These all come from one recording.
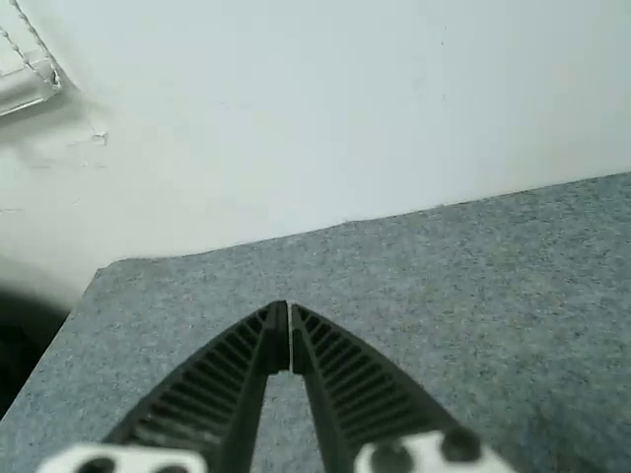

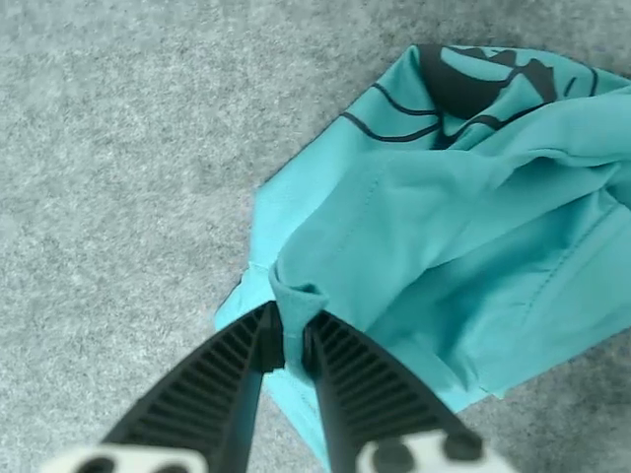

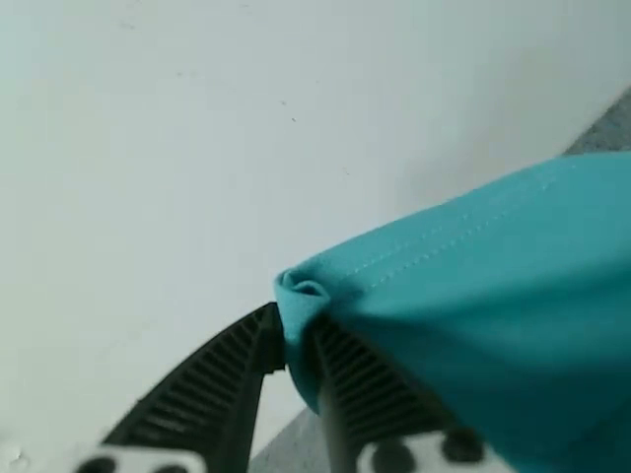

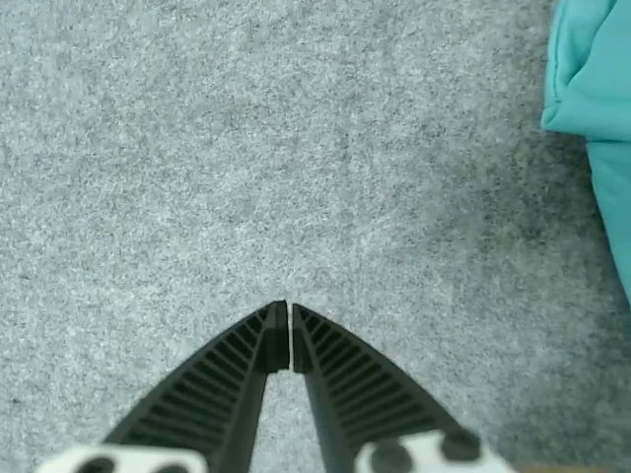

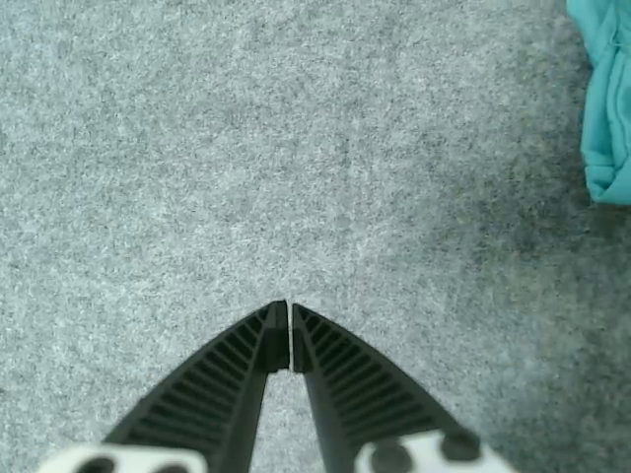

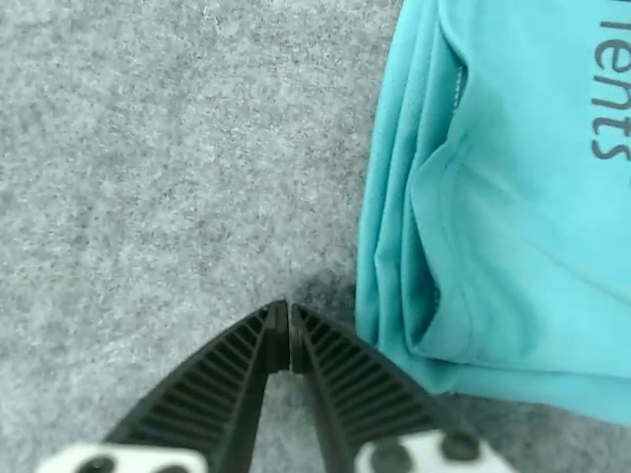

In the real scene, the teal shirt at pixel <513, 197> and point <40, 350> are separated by 15.6 cm, point to point.
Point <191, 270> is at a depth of 15.1 cm.
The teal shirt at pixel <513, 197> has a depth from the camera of 13.4 cm.
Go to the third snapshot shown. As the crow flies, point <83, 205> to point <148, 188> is 4.2 cm.
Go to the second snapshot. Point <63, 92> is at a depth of 21.2 cm.
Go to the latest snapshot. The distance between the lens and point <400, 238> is 13.0 cm.
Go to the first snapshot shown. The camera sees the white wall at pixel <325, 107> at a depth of 42.3 cm.
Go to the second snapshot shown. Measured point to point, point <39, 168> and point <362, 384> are 20.1 cm apart.
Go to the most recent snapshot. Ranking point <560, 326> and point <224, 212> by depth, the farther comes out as point <224, 212>.
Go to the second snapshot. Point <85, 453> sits 7.3 cm from the camera.
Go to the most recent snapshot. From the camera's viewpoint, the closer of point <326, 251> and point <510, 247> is point <510, 247>.
